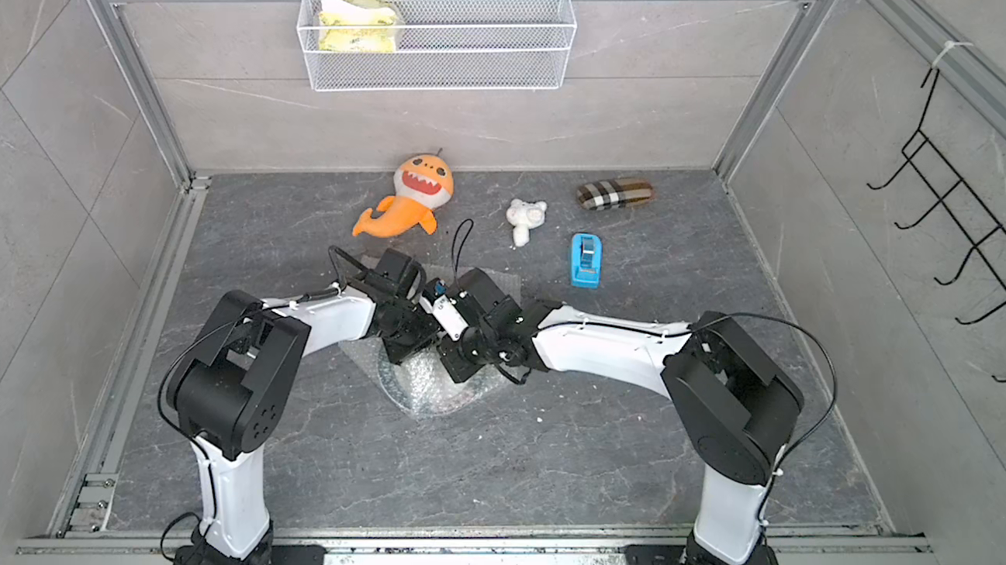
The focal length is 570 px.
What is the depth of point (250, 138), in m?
1.201
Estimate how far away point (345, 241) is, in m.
1.115
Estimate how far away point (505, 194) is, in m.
1.192
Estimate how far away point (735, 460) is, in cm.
49.1
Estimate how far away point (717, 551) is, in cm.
63.2
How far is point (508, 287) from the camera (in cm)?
103.0
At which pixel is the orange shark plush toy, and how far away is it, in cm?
(423, 181), 109.5 cm
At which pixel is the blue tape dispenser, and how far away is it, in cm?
(587, 246), 104.2 cm
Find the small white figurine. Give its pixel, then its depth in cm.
(523, 216), 110.9 cm
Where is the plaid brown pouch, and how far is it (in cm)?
(608, 194), 114.3 cm
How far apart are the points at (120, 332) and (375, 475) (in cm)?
56.0
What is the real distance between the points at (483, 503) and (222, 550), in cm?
35.8
